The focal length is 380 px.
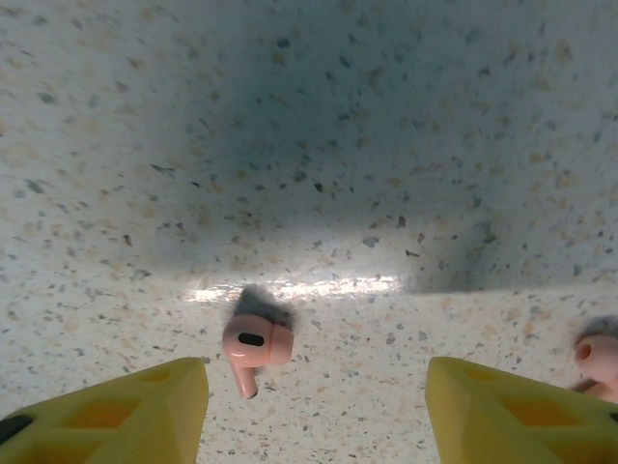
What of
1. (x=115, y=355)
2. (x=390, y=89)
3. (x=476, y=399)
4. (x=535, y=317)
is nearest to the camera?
(x=476, y=399)

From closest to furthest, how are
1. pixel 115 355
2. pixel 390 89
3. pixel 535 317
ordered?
1. pixel 390 89
2. pixel 535 317
3. pixel 115 355

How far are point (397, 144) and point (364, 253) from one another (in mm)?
31

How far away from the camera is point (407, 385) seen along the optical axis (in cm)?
12.5

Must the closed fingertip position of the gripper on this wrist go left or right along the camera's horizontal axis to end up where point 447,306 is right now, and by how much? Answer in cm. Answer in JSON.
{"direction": "right", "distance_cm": 3.9}

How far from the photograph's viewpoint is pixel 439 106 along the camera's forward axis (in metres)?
0.089

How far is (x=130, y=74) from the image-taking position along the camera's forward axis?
0.305 feet

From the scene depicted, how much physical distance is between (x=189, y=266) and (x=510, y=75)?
98 mm

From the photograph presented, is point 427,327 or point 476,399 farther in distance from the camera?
point 427,327

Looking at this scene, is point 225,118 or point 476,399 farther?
point 225,118

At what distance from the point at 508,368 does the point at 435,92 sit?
0.088 meters

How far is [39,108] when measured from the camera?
99 mm

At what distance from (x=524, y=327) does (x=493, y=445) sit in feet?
0.201

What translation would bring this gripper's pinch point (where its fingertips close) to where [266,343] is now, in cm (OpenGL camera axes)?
(-1.4, 0.4, -1.6)

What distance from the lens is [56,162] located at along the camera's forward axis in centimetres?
10.4

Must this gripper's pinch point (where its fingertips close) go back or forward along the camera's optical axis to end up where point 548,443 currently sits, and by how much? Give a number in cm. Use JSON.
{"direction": "back", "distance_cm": 3.7}

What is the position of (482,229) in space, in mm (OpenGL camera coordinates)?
(46, 2, -100)

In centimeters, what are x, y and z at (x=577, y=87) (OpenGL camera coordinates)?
(6.1, 3.4, -8.5)

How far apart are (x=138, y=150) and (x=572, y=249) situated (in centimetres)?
11.9

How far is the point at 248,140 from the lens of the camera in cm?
9.7

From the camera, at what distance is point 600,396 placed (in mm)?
114

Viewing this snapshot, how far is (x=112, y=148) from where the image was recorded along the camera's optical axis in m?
0.101

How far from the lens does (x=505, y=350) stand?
115 mm

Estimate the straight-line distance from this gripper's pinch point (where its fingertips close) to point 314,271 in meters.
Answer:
0.030

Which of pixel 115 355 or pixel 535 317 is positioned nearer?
pixel 535 317

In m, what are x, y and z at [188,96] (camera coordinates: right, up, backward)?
(-0.030, 0.035, -0.094)
